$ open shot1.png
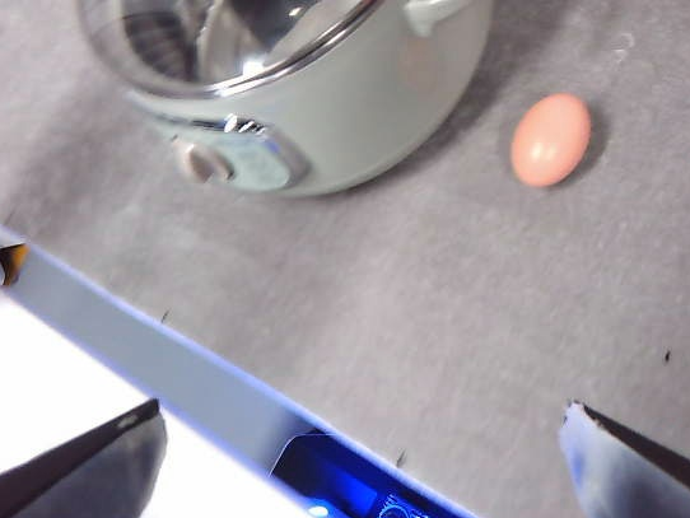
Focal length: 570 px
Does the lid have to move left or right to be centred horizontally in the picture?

Right.

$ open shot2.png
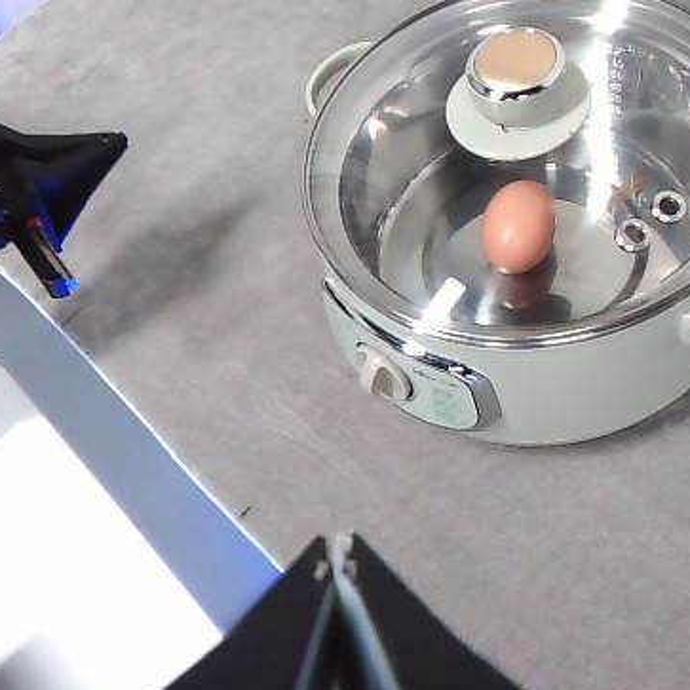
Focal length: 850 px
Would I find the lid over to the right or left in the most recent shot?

Right.

